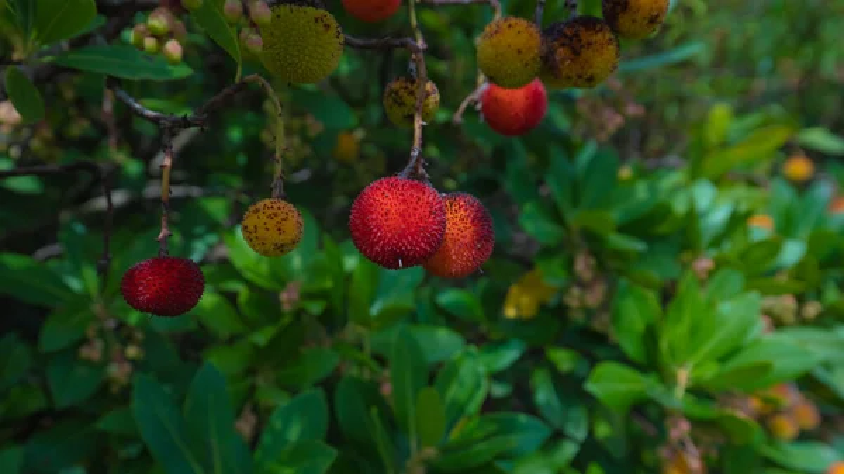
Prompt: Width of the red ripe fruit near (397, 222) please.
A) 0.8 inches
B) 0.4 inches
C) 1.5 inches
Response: A

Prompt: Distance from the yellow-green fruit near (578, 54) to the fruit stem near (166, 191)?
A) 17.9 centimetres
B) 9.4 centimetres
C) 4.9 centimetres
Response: B

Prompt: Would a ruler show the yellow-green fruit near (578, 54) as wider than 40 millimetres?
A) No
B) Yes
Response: A

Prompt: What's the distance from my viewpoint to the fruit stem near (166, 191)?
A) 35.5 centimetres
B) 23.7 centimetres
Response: B

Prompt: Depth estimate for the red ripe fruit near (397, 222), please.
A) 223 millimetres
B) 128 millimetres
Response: A

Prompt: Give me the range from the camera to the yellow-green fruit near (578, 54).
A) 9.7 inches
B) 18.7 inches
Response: A

